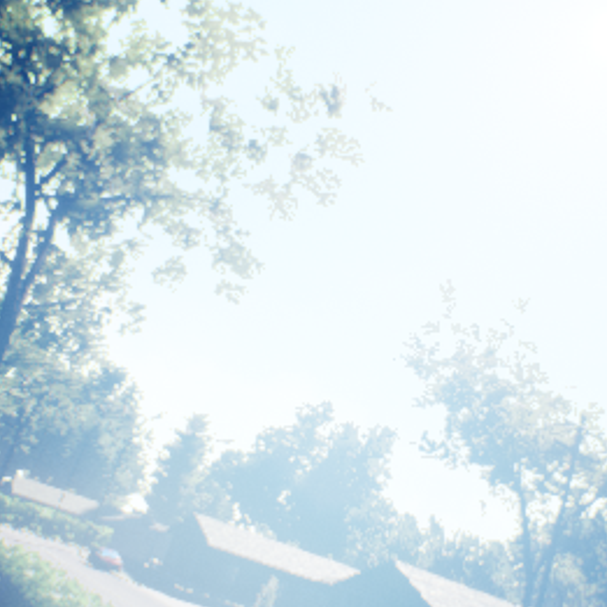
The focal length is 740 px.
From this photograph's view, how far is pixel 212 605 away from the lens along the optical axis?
59283mm

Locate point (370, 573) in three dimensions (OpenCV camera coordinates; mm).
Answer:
(4477, 17133, 45474)

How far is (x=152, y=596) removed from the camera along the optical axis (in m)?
51.1

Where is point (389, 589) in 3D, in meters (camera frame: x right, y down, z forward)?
(5.37, 17.31, 43.15)

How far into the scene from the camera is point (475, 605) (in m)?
42.2

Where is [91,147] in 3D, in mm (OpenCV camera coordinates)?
(-6213, -4603, 24302)

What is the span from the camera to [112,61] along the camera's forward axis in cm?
2550

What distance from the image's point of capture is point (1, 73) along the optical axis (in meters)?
25.4

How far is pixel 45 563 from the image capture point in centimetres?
2567

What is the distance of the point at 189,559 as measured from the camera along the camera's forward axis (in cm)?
6560

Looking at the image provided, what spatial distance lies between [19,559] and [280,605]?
4350cm

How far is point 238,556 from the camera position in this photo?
63637 millimetres

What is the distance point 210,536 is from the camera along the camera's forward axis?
63.5 meters
